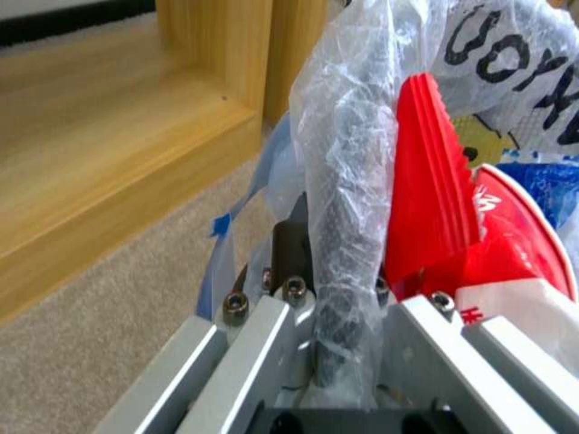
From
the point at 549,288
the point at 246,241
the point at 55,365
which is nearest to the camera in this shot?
the point at 549,288

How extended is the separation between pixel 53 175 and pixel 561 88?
0.61 m

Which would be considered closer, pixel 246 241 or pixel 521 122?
pixel 521 122

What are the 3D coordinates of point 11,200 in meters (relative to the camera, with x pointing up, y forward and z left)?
(0.016, 0.425, 0.409)

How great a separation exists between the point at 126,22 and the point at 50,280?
28.78 inches

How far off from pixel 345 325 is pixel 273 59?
66.2 centimetres

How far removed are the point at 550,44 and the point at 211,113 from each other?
1.827 ft

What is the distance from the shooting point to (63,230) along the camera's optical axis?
1.396ft

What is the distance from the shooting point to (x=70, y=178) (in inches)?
18.33

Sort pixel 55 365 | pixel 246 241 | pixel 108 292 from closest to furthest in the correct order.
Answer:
pixel 55 365 < pixel 108 292 < pixel 246 241

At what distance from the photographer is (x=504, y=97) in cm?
18.3

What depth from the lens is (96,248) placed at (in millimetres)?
482

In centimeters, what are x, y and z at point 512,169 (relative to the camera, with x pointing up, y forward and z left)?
(2.1, 17.7, -13.0)

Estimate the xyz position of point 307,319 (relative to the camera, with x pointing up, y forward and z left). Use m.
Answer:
(-0.024, 0.093, -0.005)

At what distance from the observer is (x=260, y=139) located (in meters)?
0.73

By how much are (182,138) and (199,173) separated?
0.06 meters

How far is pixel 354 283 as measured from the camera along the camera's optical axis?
0.09m

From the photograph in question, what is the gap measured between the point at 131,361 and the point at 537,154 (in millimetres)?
487

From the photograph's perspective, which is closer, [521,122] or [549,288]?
[549,288]

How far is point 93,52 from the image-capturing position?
670 millimetres

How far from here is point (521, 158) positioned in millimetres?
185

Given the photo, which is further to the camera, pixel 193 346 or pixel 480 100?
pixel 480 100

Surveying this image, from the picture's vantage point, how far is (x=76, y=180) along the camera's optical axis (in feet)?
1.53
